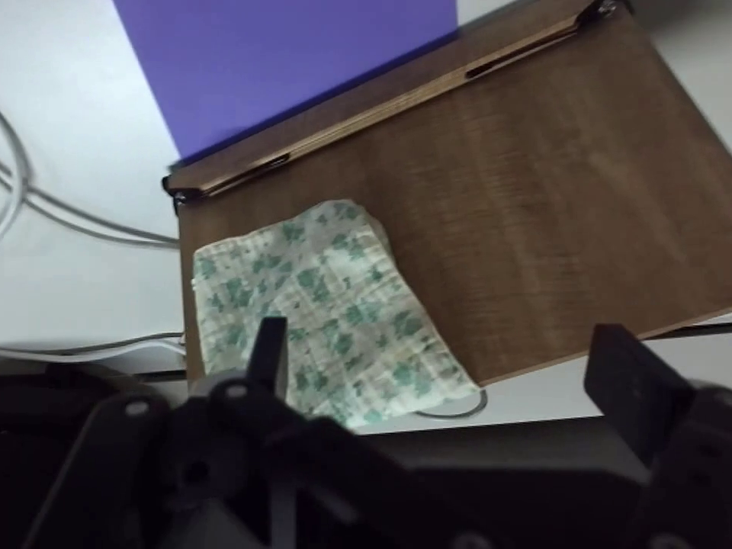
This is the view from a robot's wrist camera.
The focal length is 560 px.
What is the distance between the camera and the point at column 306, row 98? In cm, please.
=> The camera is 48.3 centimetres from the point at column 306, row 98.
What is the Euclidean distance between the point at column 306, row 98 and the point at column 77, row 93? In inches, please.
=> They're about 7.7 inches apart.
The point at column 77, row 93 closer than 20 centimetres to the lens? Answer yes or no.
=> No
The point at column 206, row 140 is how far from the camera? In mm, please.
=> I'd estimate 501 millimetres.
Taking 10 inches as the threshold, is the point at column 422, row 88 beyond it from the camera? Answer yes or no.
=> Yes
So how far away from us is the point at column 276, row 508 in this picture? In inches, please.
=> It's 3.8 inches away.
